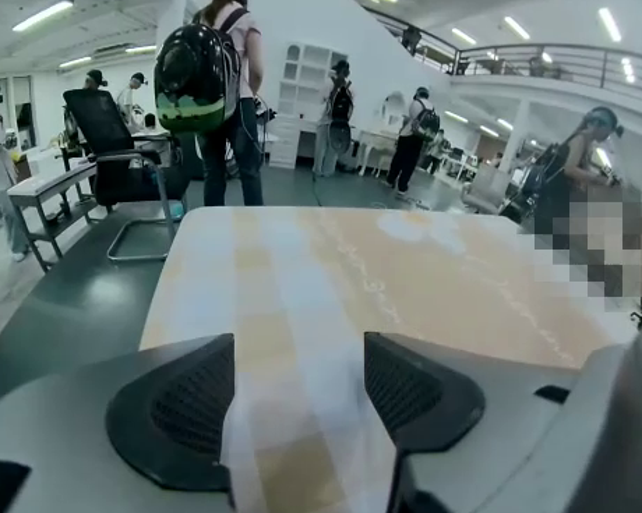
### The point at 194,314 is how far from the camera (cm)?
Measured from the camera, the point at 194,314 is 11.7 cm away.

### What depth would a depth sensor at the camera report for the point at 159,82 (cm)?
The point at 159,82 lies at roughly 47.2 cm from the camera.

### depth of the point at 324,81
(Unit: cm)
Measured from the camera, the point at 324,81 is 256.8 cm away.

